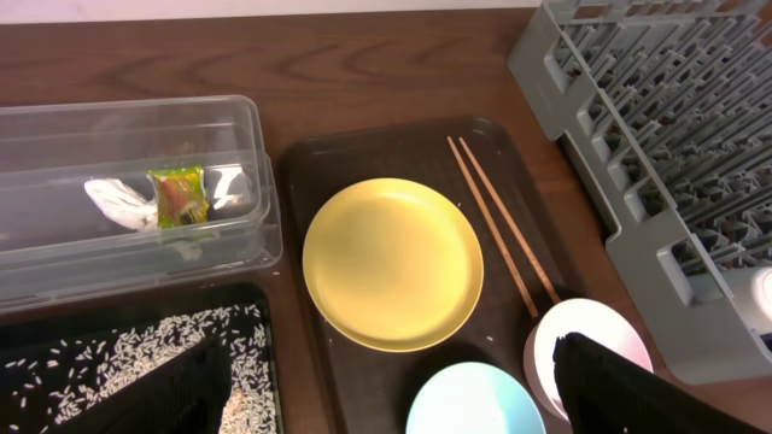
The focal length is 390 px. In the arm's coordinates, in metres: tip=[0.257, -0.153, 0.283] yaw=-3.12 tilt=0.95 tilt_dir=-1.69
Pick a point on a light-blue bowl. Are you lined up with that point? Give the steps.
Light-blue bowl: pixel (473, 402)
Going straight down, the gripper lands at: (322, 402)
Offset right in the picture: about 0.133 m
Offset up in the picture: about 0.001 m
Picture right, in the arm's axes = (cos(yaw), sin(yaw)) = (cos(-3.12), sin(-3.12)) = (-1.000, -0.022)
Picture up, in the arm's axes = (-sin(yaw), cos(yaw)) = (0.022, -1.000)
Move = offset right * picture right + offset up * picture up = 0.133 * (-1.000, -0.022) + 0.001 * (0.022, -1.000) = (-0.133, -0.004) m
Target = tip + move = (0.257, -0.153) + (-0.133, -0.004) = (0.124, -0.157) m
Length of the move = sqrt((-0.133)^2 + (-0.004)^2) = 0.133 m
Lined up (within 0.02 m)? 0.133 >= 0.02, so no
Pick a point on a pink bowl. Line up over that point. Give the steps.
Pink bowl: pixel (580, 315)
Going straight down, the gripper lands at: (322, 402)
Offset right in the picture: about 0.244 m
Offset up in the picture: about 0.080 m
Picture right, in the arm's axes = (cos(yaw), sin(yaw)) = (cos(-3.12), sin(-3.12)) = (-1.000, -0.022)
Picture up, in the arm's axes = (-sin(yaw), cos(yaw)) = (0.022, -1.000)
Move = offset right * picture right + offset up * picture up = 0.244 * (-1.000, -0.022) + 0.080 * (0.022, -1.000) = (-0.242, -0.085) m
Target = tip + move = (0.257, -0.153) + (-0.242, -0.085) = (0.015, -0.238) m
Length of the move = sqrt((-0.242)^2 + (-0.085)^2) = 0.256 m
Lined up before the move (within 0.02 m)? 0.256 >= 0.02, so no
